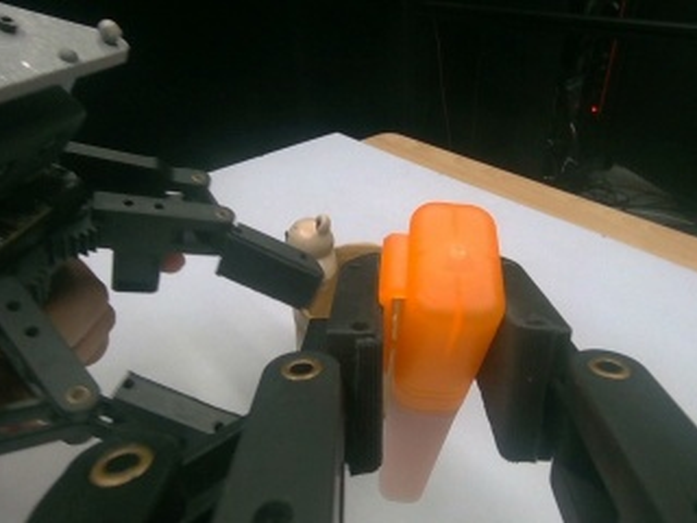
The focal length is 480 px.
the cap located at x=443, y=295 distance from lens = 0.08 m
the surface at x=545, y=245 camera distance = 0.42 m
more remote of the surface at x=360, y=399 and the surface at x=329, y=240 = the surface at x=329, y=240
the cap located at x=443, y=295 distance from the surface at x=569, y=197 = 0.52 m
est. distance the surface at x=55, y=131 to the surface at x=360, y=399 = 0.13 m
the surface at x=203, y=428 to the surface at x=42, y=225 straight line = 0.09 m
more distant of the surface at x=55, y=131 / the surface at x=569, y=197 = the surface at x=569, y=197
